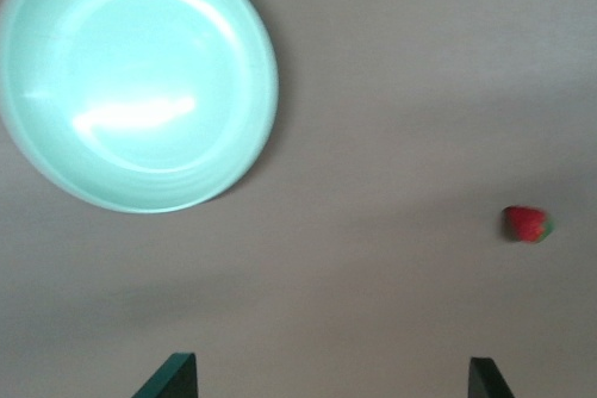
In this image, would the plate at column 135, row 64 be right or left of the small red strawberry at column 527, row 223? left
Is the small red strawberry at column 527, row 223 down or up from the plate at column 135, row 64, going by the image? down
